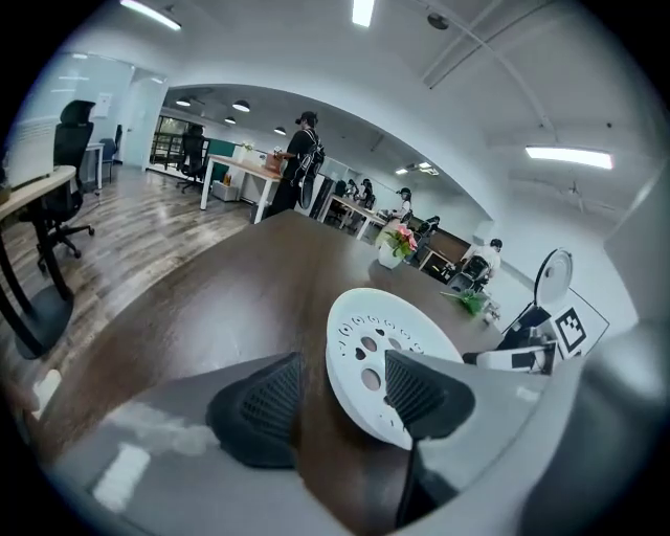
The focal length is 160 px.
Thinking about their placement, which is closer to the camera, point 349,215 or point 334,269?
point 334,269

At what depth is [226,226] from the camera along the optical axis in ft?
5.38

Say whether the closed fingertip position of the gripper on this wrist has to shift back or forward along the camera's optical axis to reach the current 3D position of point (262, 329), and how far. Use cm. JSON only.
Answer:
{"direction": "forward", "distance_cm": 5.1}

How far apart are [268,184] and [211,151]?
5.634 ft

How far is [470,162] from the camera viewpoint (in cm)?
203.9

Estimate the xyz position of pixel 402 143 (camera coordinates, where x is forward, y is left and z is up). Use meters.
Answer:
(2.093, -1.028, 2.169)

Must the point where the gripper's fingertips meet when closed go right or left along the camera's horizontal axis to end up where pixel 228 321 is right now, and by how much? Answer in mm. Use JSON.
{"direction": "left", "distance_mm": 130}

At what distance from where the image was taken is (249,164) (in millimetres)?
1624

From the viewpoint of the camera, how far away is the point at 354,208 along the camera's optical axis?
2757 mm

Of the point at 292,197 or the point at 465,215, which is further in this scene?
the point at 465,215

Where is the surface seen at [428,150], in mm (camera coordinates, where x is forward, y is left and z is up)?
(2037, -1468, 2072)

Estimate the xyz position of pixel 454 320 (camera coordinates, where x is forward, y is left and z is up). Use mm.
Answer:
(425, -359, -147)

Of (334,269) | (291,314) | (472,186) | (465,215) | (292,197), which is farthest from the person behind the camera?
(465,215)

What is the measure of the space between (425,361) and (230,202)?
10.543 feet

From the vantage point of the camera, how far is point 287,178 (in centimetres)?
173.6

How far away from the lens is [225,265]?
21.1 cm

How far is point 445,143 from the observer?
1.95 metres

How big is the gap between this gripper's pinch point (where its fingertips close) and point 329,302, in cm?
14.5

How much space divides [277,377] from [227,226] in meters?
2.17

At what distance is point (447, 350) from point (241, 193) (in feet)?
10.87

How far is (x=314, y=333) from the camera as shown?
0.621 ft

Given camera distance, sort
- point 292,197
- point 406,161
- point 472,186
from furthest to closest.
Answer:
point 406,161 > point 472,186 > point 292,197

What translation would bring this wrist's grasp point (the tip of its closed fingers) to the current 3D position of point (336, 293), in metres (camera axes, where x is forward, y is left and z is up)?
(0.170, 0.015, 0.018)

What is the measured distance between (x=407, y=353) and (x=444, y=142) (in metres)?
3.42

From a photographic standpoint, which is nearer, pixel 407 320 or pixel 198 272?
pixel 198 272

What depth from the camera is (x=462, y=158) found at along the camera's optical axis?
6.651 ft

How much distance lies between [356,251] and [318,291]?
0.963 ft
